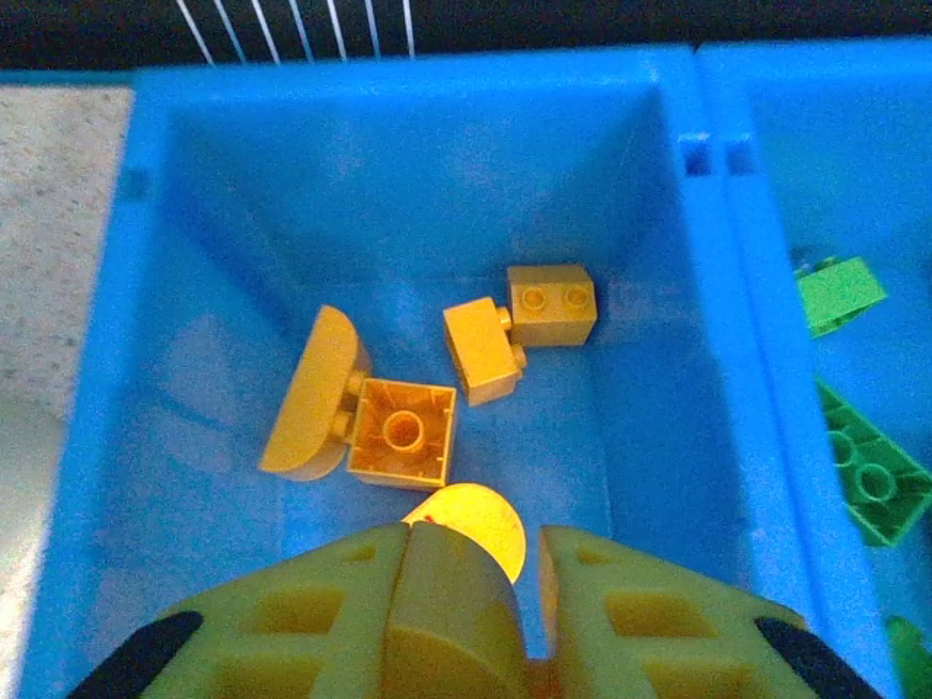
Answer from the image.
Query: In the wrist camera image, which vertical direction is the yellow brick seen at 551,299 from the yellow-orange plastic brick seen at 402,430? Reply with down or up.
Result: up
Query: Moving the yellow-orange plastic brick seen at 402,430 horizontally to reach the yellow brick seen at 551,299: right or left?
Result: right
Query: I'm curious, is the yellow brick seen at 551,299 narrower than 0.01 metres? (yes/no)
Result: No
